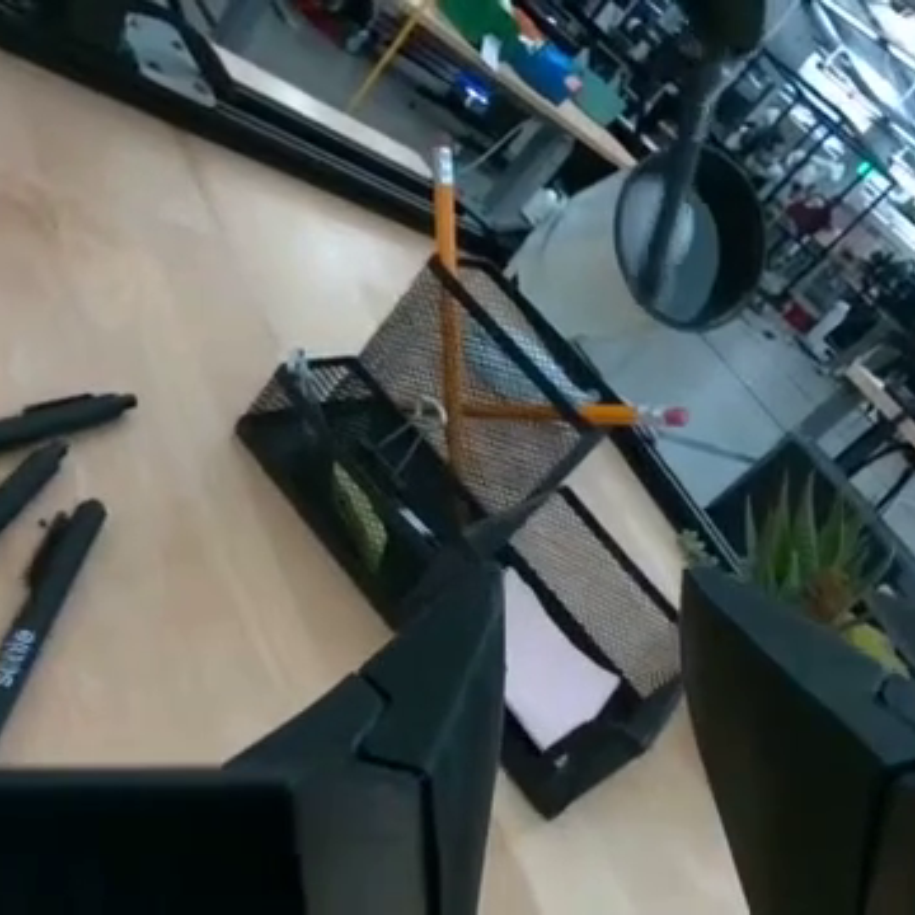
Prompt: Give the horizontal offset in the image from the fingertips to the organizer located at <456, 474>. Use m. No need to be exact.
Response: left by 0.04

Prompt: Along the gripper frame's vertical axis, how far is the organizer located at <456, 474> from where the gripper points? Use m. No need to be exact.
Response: down by 0.08

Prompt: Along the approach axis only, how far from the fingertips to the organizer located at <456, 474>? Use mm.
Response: 243

